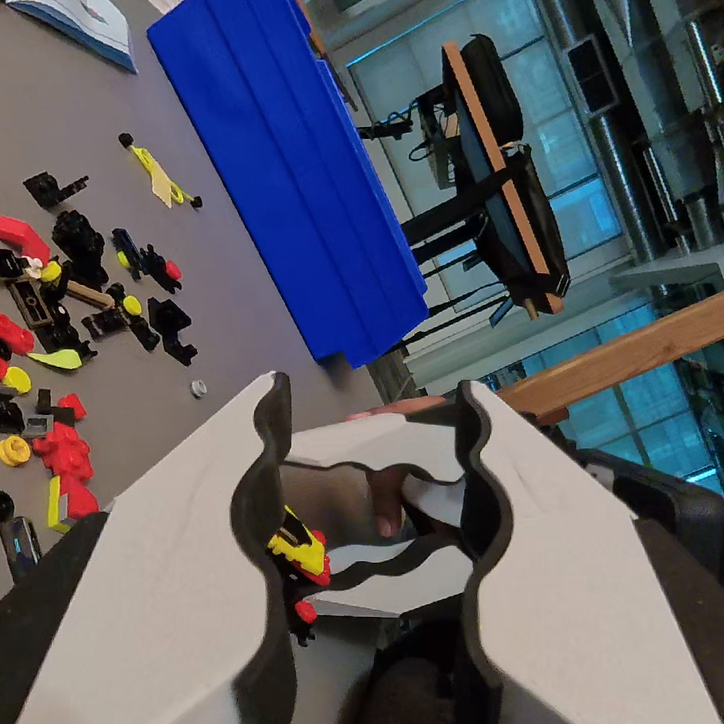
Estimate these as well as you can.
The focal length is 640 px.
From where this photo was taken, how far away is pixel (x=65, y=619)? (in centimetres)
7
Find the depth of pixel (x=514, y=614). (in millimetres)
73
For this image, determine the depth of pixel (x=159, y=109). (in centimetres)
44
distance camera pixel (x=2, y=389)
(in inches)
7
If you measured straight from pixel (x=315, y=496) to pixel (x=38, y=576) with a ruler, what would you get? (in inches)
12
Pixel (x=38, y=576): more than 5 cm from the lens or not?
Yes.
